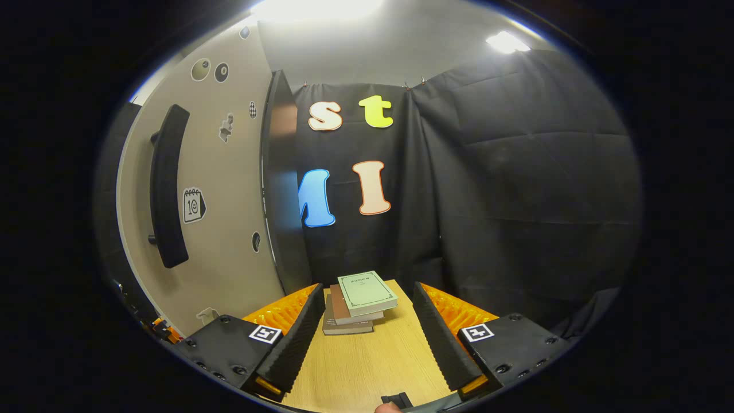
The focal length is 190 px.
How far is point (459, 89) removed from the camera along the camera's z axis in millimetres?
577

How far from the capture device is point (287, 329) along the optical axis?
2.76 inches

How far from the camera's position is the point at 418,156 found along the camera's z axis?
82.0cm

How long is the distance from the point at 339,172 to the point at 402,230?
1.416 feet

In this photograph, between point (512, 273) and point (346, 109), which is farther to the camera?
point (346, 109)

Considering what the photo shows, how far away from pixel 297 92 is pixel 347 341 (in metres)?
1.30

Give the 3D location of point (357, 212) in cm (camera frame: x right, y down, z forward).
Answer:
(-4.8, 0.9, 84.1)

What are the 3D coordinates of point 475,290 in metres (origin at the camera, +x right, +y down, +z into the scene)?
(0.473, 0.399, 0.630)

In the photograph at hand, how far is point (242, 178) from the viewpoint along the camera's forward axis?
254 mm

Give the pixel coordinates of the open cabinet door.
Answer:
(212, 189)

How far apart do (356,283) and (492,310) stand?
62.0cm

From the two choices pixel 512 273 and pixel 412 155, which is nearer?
pixel 512 273

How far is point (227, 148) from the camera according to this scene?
199 mm

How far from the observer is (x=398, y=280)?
35.38 inches

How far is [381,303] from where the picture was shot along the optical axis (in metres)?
0.51

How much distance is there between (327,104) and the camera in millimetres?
788

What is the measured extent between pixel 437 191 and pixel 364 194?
1.110ft
